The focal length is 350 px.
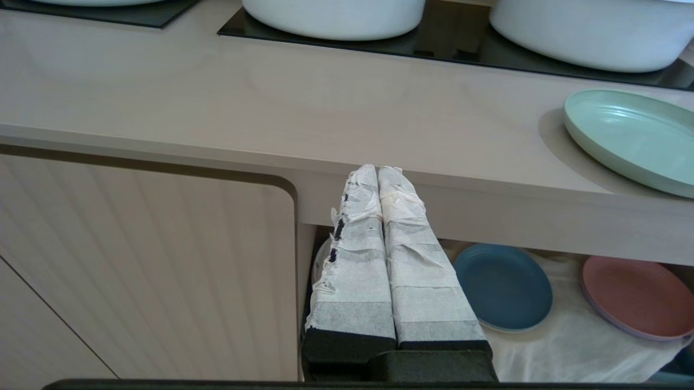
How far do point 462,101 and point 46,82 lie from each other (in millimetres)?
457

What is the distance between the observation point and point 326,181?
32.8 cm

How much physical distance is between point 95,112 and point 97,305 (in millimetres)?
355

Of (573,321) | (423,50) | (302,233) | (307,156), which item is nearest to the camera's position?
(307,156)

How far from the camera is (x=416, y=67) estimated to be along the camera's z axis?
1.551 ft

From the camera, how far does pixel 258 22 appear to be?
1.745ft

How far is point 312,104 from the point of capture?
0.38 m

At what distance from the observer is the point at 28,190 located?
0.36 metres

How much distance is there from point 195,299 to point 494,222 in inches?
16.25

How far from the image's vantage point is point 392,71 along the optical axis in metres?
0.46

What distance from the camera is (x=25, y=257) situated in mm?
459

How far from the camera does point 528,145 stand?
358mm

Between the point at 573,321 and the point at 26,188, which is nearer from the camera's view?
the point at 26,188

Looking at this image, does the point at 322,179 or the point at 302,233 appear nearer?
the point at 322,179

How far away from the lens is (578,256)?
0.73 metres

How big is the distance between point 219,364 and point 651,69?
88.2 centimetres

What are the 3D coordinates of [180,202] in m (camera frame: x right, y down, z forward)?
(-0.171, 0.001, 0.357)

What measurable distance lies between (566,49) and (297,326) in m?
0.59

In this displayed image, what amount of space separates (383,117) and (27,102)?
0.35 meters

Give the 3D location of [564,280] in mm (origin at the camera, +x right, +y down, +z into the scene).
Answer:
(436, 160, 701)

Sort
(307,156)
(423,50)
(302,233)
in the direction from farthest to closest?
1. (423,50)
2. (302,233)
3. (307,156)

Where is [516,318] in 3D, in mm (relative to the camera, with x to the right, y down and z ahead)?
(310, 214, 637)

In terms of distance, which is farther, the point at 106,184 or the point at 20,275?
the point at 20,275
